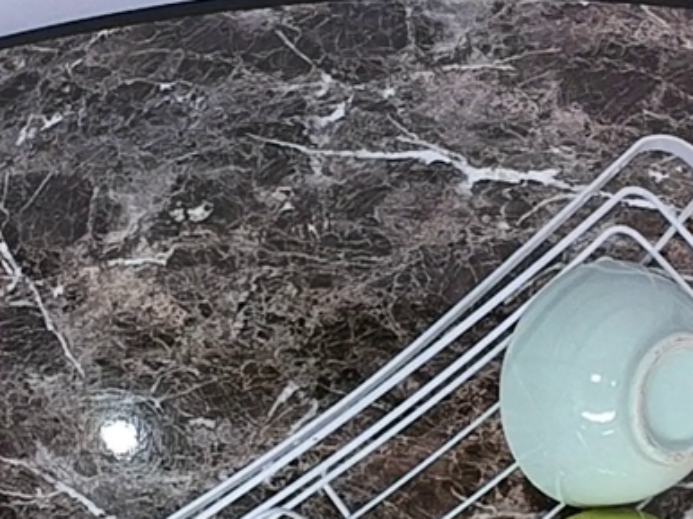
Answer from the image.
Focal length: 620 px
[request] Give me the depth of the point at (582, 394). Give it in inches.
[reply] 9.2 inches.
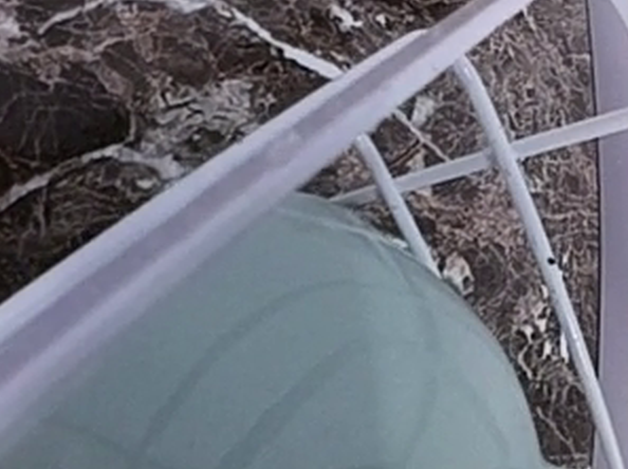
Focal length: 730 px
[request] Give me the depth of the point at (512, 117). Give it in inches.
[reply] 10.8 inches.
